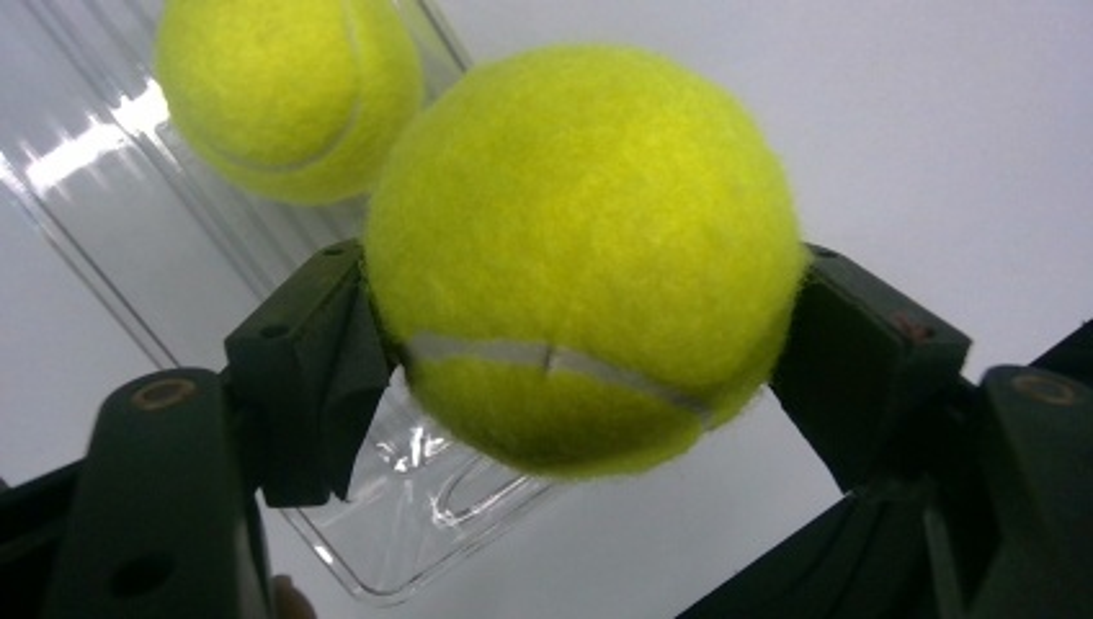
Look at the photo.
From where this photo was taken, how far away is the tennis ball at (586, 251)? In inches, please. 2.3 inches.
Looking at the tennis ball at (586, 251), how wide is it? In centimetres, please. 5.5 centimetres.
